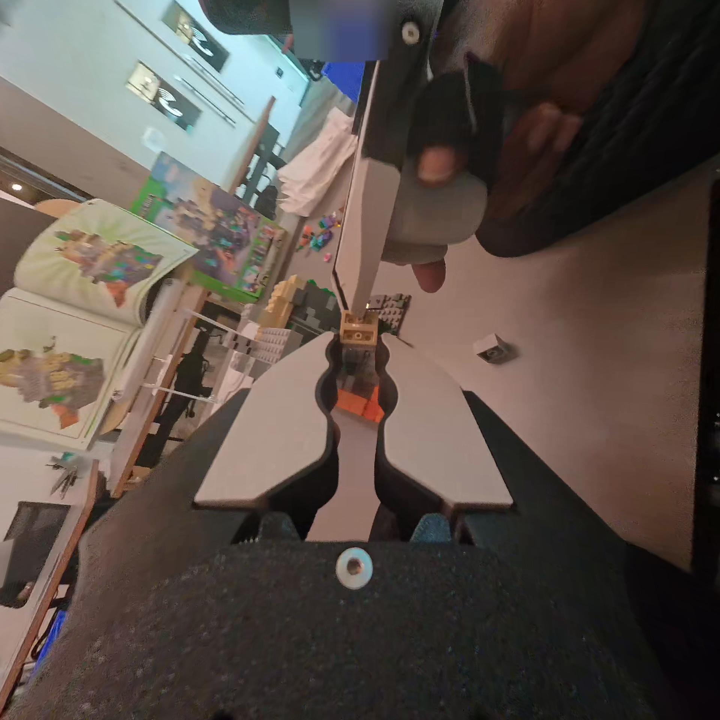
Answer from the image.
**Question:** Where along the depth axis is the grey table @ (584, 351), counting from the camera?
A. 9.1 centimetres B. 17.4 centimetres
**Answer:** B

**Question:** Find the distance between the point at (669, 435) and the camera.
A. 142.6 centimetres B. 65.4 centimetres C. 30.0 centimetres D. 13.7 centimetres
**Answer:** D

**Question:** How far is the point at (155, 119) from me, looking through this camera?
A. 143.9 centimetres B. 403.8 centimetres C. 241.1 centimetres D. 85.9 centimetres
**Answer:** B

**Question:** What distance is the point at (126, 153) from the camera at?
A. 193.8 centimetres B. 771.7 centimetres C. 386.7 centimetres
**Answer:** C

